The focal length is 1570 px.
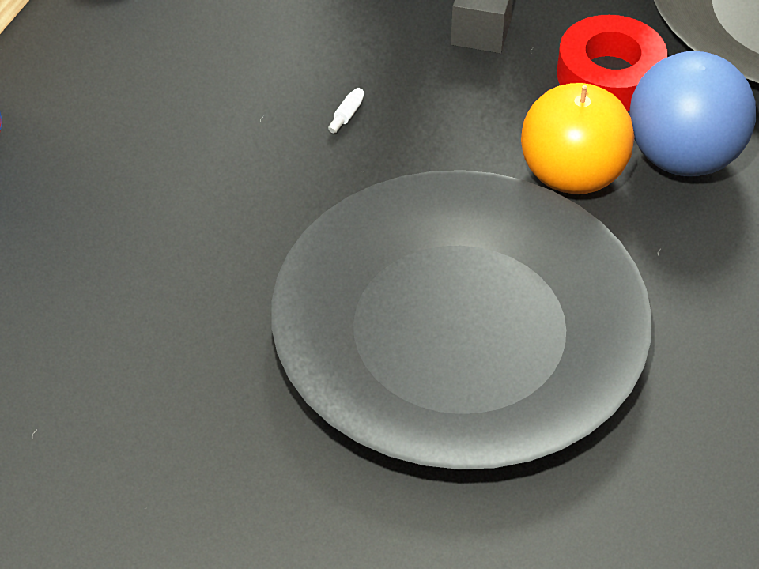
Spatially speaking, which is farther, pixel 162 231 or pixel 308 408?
pixel 162 231

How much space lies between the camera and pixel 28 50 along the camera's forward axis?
36.27 inches

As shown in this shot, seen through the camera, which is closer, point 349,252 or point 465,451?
point 465,451

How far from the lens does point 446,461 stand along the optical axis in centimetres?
71.9

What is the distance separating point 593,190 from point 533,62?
0.117m

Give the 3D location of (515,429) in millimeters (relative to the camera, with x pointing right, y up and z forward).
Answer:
(64, -68, 738)

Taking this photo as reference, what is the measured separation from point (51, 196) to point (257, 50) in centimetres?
15.7

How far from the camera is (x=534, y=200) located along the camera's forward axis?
82.4 cm

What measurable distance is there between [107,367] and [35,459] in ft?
0.200

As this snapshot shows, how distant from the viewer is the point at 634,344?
2.504 ft

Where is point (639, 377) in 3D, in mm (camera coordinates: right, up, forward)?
(128, -46, 771)

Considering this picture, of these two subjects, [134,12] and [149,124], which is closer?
[149,124]

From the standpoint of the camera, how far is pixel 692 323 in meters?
0.793

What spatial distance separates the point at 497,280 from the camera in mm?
805

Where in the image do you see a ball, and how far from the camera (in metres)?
[692,114], 0.808 metres

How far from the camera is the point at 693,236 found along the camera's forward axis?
2.722 feet

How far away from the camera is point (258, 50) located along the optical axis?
3.021 feet

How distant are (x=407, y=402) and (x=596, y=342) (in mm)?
99
